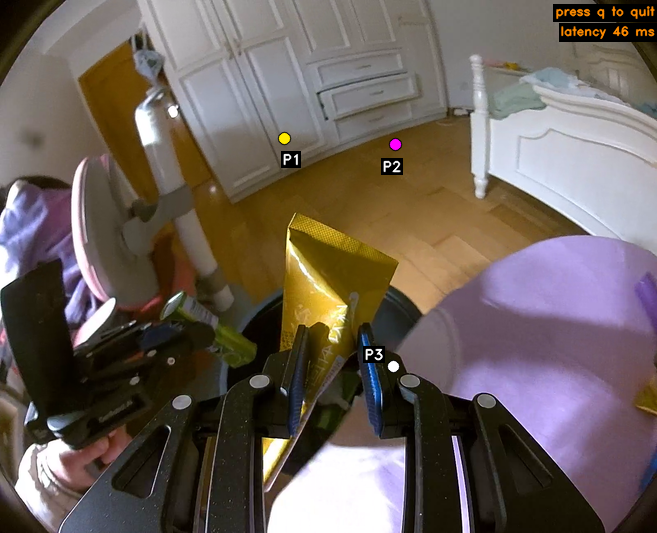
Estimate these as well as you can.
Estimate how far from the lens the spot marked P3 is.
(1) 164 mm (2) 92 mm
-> (2)
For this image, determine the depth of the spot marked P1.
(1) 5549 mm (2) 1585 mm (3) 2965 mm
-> (2)
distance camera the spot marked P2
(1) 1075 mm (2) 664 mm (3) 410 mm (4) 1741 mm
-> (4)
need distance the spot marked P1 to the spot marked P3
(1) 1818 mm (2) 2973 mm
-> (1)
